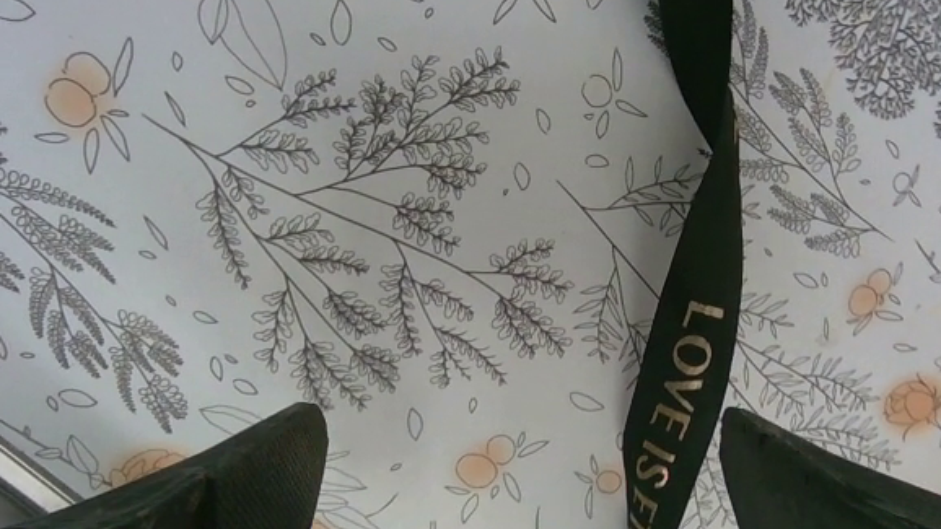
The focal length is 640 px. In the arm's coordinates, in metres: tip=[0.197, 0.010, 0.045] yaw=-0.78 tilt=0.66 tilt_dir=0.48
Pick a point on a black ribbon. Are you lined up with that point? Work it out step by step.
Black ribbon: pixel (686, 370)
Where the gripper would land, going straight down: (491, 371)
Error right in the picture: about 0.049 m
Error up in the picture: about 0.005 m
Picture right, in the arm's axes = (cos(yaw), sin(yaw)) = (cos(-0.78), sin(-0.78)) = (0.711, -0.703)
Picture up, in the arm's axes = (-sin(yaw), cos(yaw)) = (0.703, 0.711)
Move = error right * picture right + error up * picture up = 0.049 * (0.711, -0.703) + 0.005 * (0.703, 0.711) = (0.038, -0.031) m
Goal = tip + move = (0.197, 0.010) + (0.038, -0.031) = (0.235, -0.021) m
Distance to move = sqrt(0.038^2 + (-0.031)^2) = 0.049 m
Lined up (within 0.02 m)? 0.049 >= 0.02, so no
